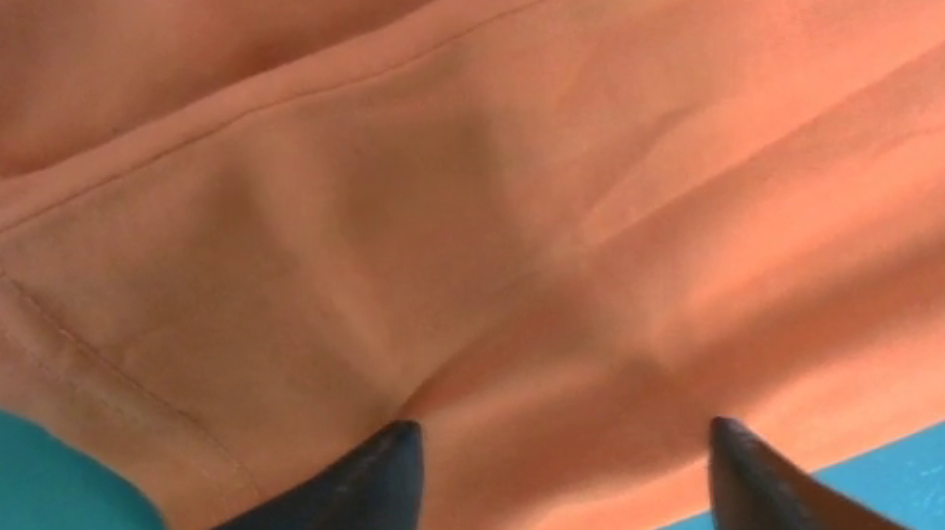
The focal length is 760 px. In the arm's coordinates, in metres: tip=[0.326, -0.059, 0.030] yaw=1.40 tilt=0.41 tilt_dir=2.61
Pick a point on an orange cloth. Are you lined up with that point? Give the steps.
Orange cloth: pixel (562, 172)
Going straight down, the gripper lands at: (556, 414)
Gap right in the picture ≈ 0.001 m
Gap up in the picture ≈ 0.051 m
Picture right, in the arm's axes = (cos(yaw), sin(yaw)) = (cos(1.40), sin(1.40)) = (0.170, 0.985)
Picture up, in the arm's axes = (-sin(yaw), cos(yaw)) = (-0.985, 0.170)
Move = gap right × picture right + gap up × picture up = 0.001 × (0.170, 0.985) + 0.051 × (-0.985, 0.170) = (-0.050, 0.010) m
New position = tip + move = (0.326, -0.059) + (-0.050, 0.010) = (0.276, -0.049) m
Length of the move = √((-0.050)² + 0.010²) = 0.051 m
Lined up (within 0.02 m)? 0.051 ≥ 0.02, so no
